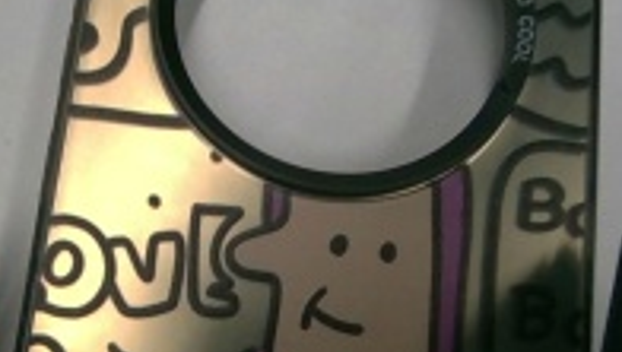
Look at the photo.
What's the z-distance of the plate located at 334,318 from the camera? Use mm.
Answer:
About 95 millimeters from the camera.
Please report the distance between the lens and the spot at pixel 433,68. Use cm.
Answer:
It's about 11.8 centimeters away.
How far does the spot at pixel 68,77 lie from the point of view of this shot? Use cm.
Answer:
Somewhere near 9.8 centimeters.
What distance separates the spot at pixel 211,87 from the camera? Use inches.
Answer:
I'd estimate 4.4 inches.
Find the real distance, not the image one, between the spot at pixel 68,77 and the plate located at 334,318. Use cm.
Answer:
Best guess: 5.2 centimeters.
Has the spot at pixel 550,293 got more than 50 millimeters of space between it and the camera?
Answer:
Yes
